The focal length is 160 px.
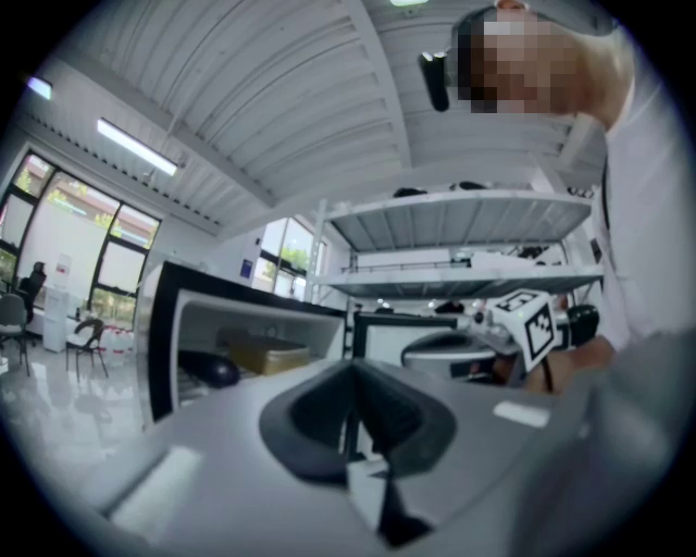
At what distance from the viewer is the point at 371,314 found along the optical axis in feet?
1.438

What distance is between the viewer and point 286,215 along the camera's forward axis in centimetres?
235.2

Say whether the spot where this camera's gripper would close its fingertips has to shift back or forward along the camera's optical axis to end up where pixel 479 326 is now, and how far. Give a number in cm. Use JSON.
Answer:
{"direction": "forward", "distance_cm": 7.1}

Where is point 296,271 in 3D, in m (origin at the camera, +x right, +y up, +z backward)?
(-1.690, 0.212, -5.128)

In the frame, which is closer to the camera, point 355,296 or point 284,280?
point 355,296

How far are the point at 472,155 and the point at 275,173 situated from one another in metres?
2.332

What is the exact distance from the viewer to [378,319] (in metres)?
0.440

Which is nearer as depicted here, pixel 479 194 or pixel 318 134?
pixel 479 194

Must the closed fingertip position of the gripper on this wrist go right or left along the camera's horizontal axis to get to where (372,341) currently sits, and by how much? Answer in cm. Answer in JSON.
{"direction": "right", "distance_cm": 5.6}

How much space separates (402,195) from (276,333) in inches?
47.13

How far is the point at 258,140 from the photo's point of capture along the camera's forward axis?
52.70 inches

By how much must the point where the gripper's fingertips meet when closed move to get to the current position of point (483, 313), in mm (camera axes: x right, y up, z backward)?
(174, 5, -73)

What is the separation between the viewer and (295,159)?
64.12 inches

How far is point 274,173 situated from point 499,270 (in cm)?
244.4

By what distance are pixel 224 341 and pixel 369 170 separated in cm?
201.1

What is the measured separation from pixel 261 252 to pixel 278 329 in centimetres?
420.6

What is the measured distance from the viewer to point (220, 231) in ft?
9.947

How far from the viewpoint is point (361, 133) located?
1.303 metres

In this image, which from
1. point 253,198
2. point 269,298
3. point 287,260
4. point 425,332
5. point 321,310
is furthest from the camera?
point 287,260

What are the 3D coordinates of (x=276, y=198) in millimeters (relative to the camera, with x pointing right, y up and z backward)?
(-1121, 1238, -2286)

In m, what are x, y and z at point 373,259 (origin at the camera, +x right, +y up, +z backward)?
(0.653, 0.493, -4.296)

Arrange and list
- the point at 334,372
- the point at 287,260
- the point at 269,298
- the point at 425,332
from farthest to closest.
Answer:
the point at 287,260 → the point at 425,332 → the point at 269,298 → the point at 334,372

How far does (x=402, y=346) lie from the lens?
0.449 meters

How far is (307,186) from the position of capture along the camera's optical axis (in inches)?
81.28

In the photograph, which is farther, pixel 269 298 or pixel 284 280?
pixel 284 280

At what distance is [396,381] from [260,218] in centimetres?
297.7

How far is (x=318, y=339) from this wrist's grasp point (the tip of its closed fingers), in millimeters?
371
